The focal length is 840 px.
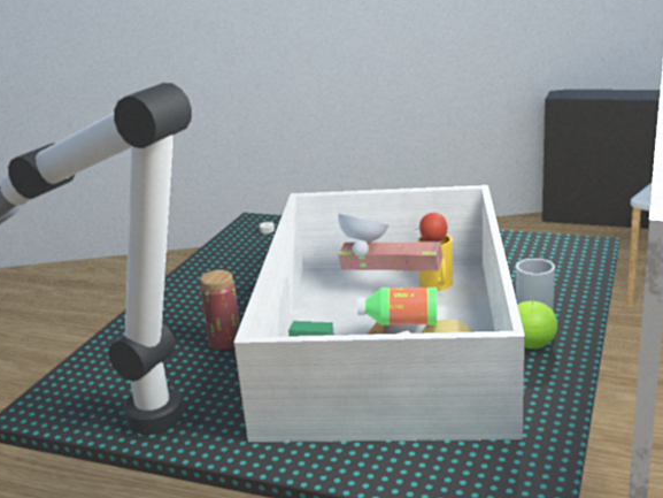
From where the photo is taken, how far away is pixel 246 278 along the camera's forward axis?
1.77 metres

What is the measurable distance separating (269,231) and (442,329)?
0.68 m

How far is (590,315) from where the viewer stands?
1514mm

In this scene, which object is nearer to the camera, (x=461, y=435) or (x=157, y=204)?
(x=157, y=204)

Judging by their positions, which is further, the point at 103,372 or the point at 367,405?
the point at 103,372

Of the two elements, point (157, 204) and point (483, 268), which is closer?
point (157, 204)

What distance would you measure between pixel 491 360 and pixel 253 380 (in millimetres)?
337

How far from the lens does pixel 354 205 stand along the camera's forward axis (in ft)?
5.62

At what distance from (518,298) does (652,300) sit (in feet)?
2.24

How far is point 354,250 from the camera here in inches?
61.95

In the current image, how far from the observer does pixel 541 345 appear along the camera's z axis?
140.1cm

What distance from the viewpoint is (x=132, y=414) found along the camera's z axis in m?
1.28

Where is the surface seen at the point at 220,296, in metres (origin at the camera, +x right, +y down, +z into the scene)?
(-0.193, 0.081, 1.451)

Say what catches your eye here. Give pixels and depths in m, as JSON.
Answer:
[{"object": "bowl", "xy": [361, 228], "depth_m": 1.570}, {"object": "jar", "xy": [220, 309], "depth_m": 1.461}, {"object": "bottle", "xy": [401, 306], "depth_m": 1.419}, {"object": "box", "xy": [393, 257], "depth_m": 1.571}]

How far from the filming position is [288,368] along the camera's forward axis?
1191 millimetres

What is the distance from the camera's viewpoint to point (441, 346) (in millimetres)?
1155

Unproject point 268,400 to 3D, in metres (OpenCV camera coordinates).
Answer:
(-0.092, 0.220, 1.216)

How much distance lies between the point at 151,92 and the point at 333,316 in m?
0.66
